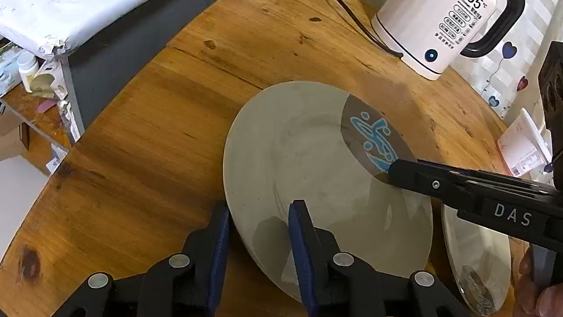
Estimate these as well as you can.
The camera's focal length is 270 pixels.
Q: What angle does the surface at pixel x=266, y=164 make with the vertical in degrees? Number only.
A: 67
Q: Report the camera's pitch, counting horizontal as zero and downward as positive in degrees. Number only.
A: 51
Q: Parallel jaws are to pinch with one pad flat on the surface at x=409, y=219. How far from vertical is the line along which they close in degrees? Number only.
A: 17
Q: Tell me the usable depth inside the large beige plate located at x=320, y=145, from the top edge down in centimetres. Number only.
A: 1.2
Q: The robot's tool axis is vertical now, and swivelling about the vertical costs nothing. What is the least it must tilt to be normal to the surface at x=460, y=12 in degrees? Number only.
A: 89
